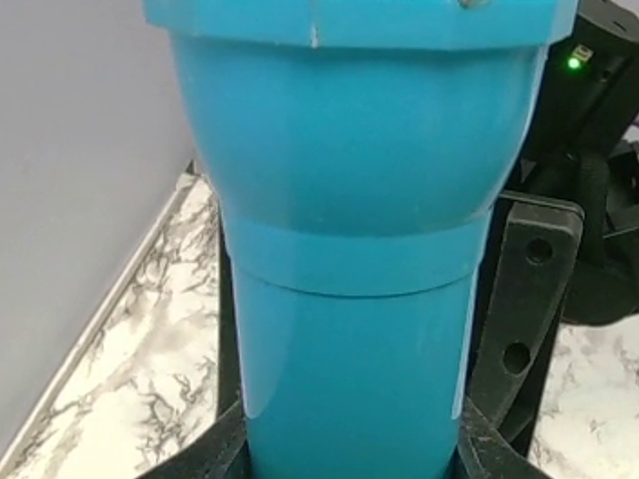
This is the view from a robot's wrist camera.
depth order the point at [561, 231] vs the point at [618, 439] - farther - the point at [618, 439]
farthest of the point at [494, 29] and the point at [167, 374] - the point at [167, 374]
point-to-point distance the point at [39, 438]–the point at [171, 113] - 0.379m
